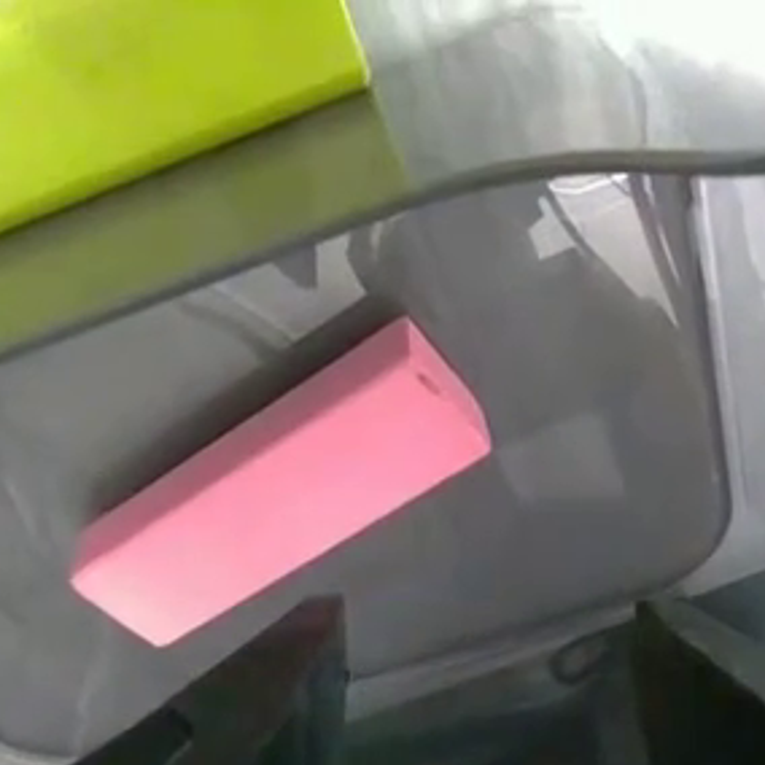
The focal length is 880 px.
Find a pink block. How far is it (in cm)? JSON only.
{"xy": [281, 483], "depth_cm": 15.4}
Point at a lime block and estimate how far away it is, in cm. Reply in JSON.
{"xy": [47, 109], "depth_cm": 11.2}
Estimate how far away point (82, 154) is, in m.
0.12
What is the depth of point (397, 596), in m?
0.19
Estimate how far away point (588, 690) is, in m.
0.22
